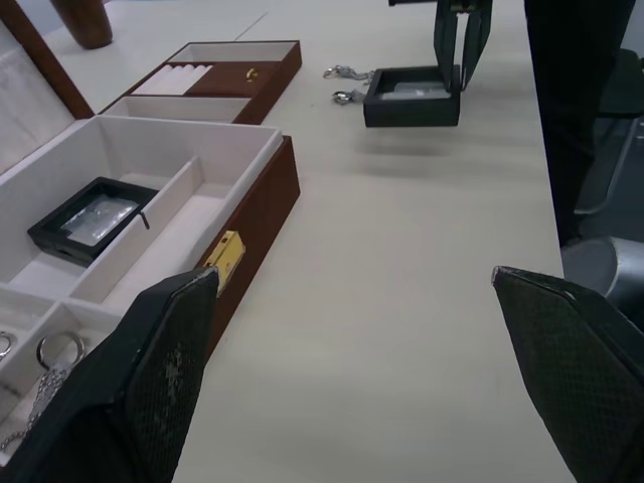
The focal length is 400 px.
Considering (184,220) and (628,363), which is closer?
(628,363)

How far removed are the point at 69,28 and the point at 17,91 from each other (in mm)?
437

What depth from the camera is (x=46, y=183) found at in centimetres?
28.5

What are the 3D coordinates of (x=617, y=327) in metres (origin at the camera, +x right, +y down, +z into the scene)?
(0.049, 0.014, 0.065)

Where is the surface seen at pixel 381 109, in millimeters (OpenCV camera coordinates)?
(44, -99, 298)

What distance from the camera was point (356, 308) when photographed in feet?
0.748

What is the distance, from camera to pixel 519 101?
14.30 inches

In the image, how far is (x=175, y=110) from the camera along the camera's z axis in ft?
1.335

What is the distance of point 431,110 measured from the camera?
287 millimetres

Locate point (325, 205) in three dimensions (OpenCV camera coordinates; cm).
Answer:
(0.2, -2.6, 29.5)

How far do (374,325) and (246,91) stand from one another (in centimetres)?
28.0

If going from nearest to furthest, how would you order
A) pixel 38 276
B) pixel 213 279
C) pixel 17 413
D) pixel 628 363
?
pixel 628 363, pixel 213 279, pixel 17 413, pixel 38 276

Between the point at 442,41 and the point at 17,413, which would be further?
the point at 442,41

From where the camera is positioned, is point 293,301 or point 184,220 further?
point 184,220

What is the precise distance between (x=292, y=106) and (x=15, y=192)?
0.255m

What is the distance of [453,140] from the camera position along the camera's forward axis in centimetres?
33.3

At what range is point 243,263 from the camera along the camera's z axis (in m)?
0.235

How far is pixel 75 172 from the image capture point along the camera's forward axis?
30.5cm

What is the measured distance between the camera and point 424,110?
0.947 feet

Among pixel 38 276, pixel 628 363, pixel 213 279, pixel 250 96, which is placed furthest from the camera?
pixel 250 96

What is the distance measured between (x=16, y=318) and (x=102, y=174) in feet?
0.441

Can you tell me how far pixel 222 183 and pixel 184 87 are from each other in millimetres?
176

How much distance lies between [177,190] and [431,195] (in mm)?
187
